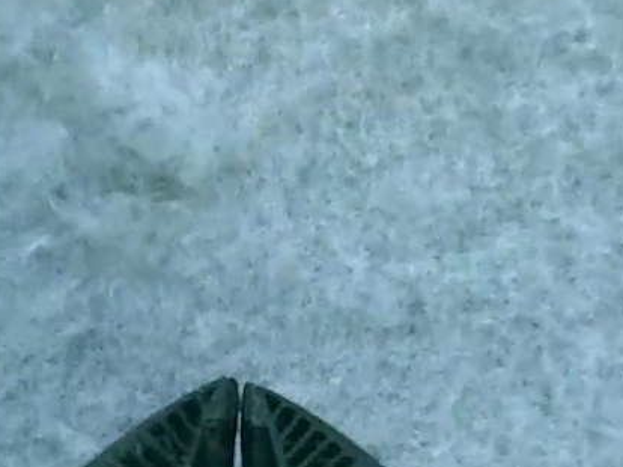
Operator: Estimate the real-world distance between point x=440, y=323 and point x=197, y=178. Answer in metres. Digits only.
Robot: 0.058
Operator: Estimate the real-world distance between point x=18, y=118 and point x=36, y=348. Answer in metres. Digits only.
Robot: 0.050
Operator: Estimate the real-world distance between point x=482, y=231 and point x=178, y=410. Answer in metres. Digits only.
Robot: 0.071
